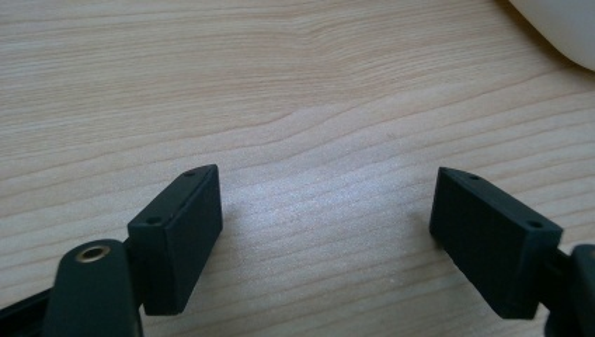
(1) Which of the two, the point at (482, 25) or the point at (16, 79), is further from the camera?
Solution: The point at (482, 25) is more distant.
(2) Which of the two, the point at (171, 208) or the tabletop @ (295, 106), is further from the camera?
Solution: The tabletop @ (295, 106) is more distant.
(3) Which of the two, the point at (286, 75) or the point at (240, 166), is further from the camera?
Solution: The point at (286, 75) is more distant.
(4) The point at (232, 184) — depth (centimetres)?
Solution: I'd estimate 13.1 centimeters.
